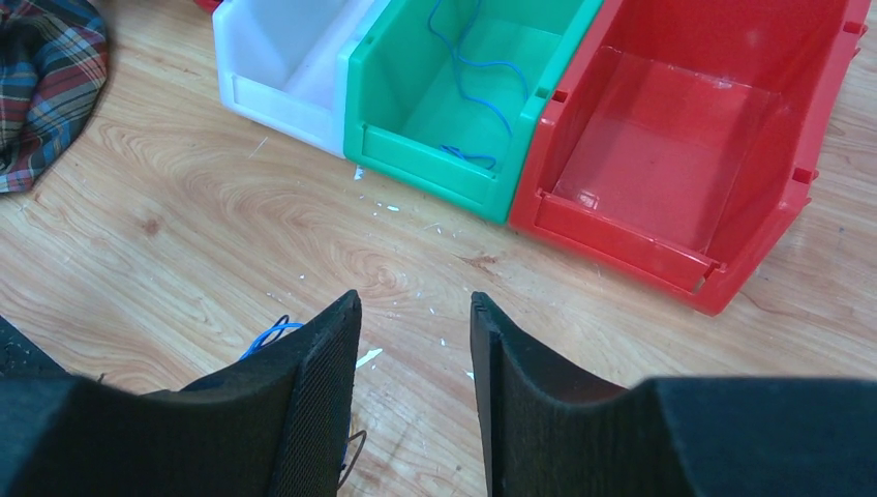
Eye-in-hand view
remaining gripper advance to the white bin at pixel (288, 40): 27.7 centimetres
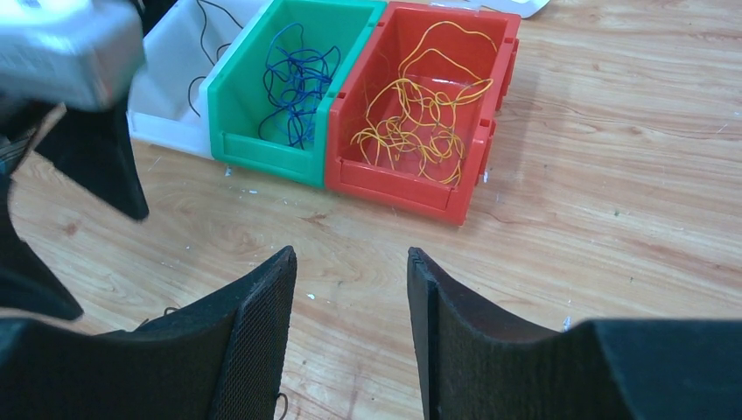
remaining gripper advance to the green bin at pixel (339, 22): 30.6 centimetres
